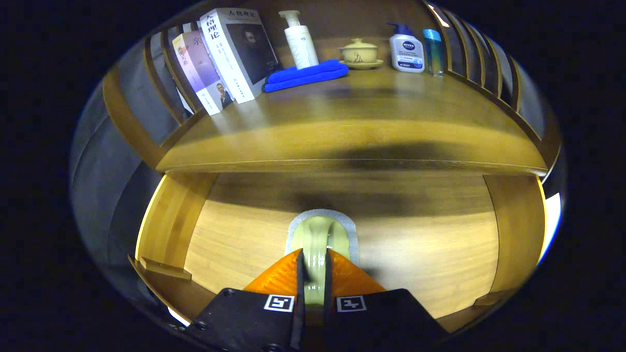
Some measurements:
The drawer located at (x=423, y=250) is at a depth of 139 millimetres.
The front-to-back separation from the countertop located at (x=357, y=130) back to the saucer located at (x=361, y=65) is 114 millimetres.
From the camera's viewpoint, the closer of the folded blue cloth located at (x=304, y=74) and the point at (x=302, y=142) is the point at (x=302, y=142).
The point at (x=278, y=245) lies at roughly 191 millimetres from the camera.
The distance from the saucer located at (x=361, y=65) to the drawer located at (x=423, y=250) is 333 millimetres.
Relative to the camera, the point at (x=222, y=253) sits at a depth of 198 millimetres.
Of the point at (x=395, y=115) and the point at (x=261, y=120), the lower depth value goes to the point at (x=395, y=115).
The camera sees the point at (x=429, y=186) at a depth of 188 millimetres.
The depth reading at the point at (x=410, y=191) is 191 millimetres.
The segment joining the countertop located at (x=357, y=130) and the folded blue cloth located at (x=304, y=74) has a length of 177 millimetres.
